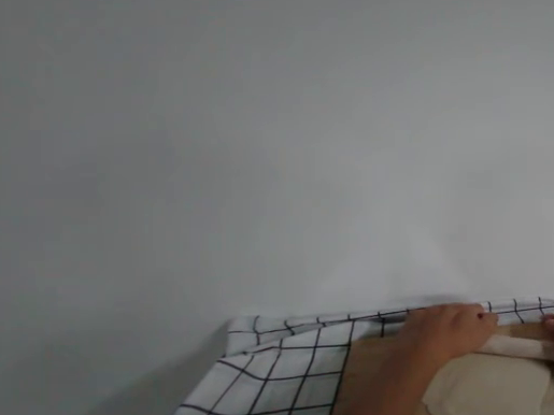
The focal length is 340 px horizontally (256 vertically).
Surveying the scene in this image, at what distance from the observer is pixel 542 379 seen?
253 millimetres

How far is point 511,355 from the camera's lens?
11.39 inches

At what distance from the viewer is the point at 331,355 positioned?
1.377 feet

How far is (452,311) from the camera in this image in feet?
1.150

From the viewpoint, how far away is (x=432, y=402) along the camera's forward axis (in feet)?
0.933

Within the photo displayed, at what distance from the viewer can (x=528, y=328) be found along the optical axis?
0.340 metres

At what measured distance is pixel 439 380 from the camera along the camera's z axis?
30.2 centimetres
